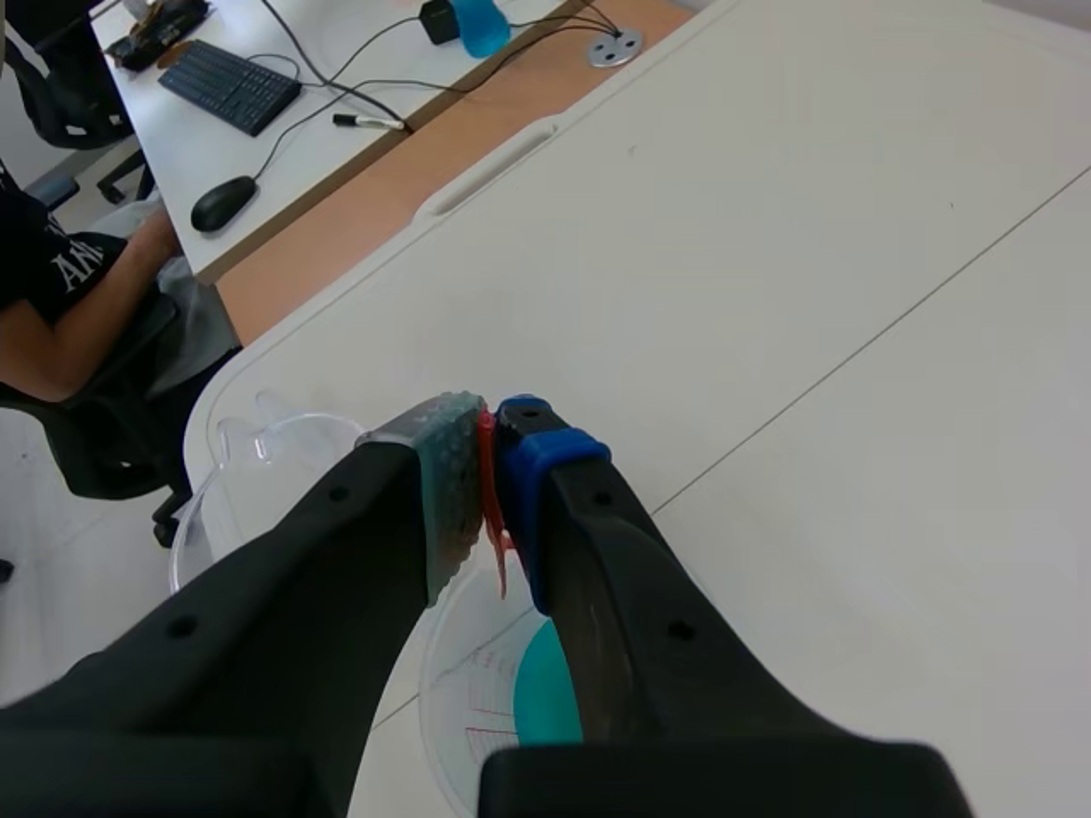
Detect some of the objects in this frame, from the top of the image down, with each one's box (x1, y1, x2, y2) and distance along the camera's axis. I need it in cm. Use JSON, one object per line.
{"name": "black office chair", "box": [5, 20, 155, 204], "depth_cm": 211.0}
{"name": "black keyboard", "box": [159, 41, 302, 136], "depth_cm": 106.1}
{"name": "black computer mouse", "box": [191, 176, 257, 233], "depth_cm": 91.4}
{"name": "black office chair", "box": [0, 291, 218, 547], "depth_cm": 116.0}
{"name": "clear plastic bowl", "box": [419, 542, 546, 818], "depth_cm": 29.9}
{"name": "teal round object", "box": [513, 620, 583, 746], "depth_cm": 25.3}

